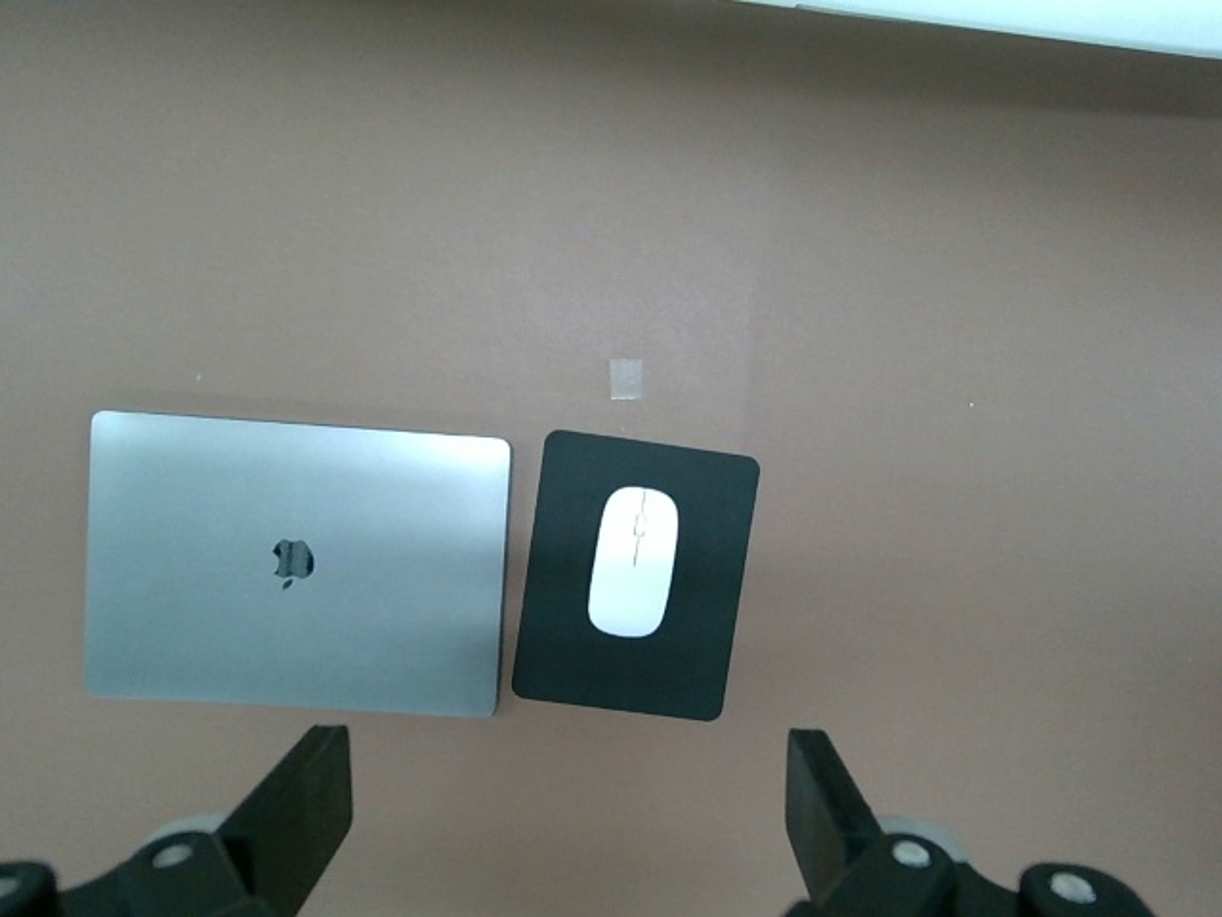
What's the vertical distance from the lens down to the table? about 55.6 cm
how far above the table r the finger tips about 39.6 cm
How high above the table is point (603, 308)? about 0.0 cm
